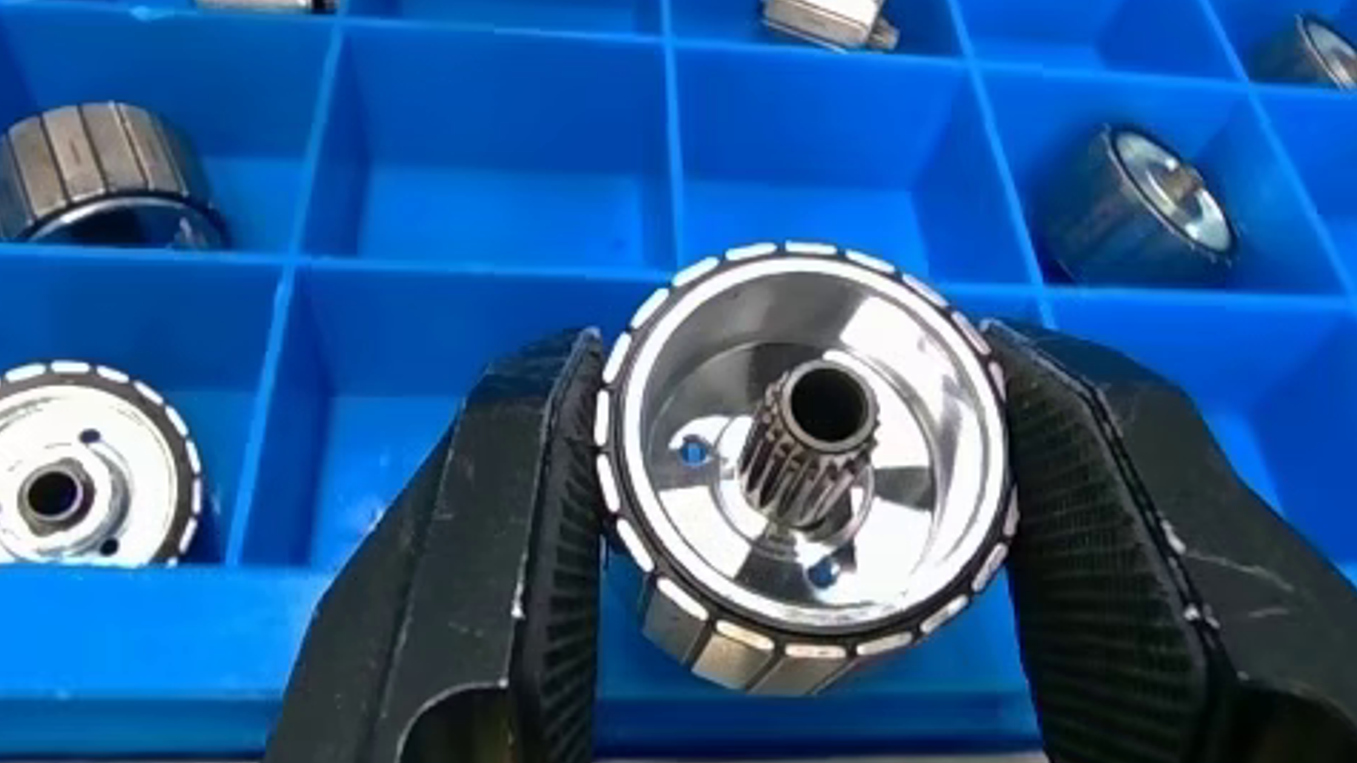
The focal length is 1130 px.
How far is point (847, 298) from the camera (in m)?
0.098
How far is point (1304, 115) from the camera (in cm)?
19.1
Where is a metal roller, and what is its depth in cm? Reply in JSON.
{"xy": [801, 430], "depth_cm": 8.5}
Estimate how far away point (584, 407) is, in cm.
9.1
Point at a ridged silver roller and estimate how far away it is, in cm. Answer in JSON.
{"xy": [89, 172], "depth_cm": 15.3}
